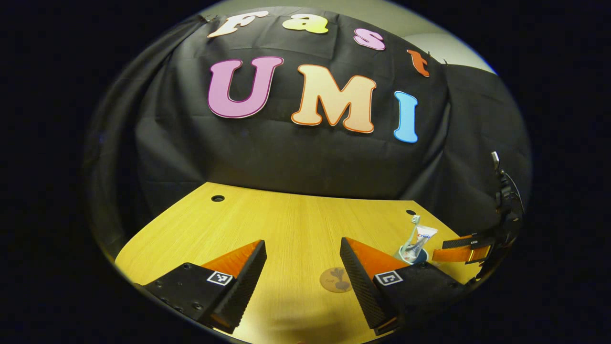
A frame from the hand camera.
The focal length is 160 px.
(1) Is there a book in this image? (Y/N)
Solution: N
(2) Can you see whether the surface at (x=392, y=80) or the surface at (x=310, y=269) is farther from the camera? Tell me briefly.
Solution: Probably the surface at (x=392, y=80).
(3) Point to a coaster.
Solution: (x=334, y=279)
